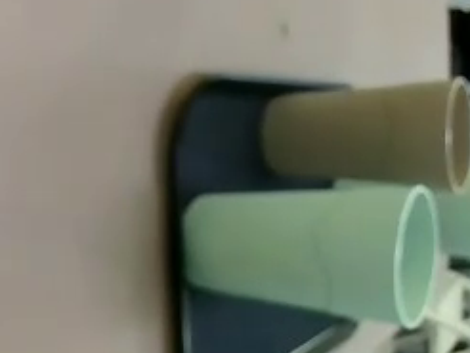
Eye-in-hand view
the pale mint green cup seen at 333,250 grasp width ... 7 centimeters
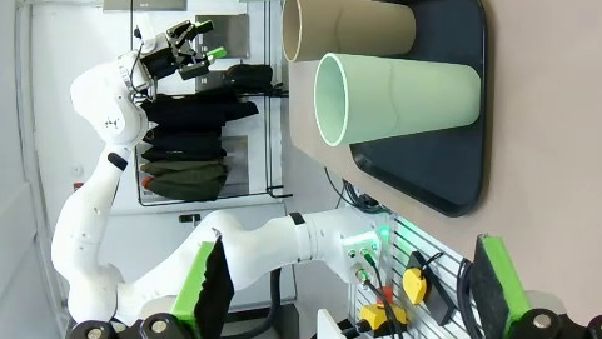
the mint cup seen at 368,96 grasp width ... 7 centimeters
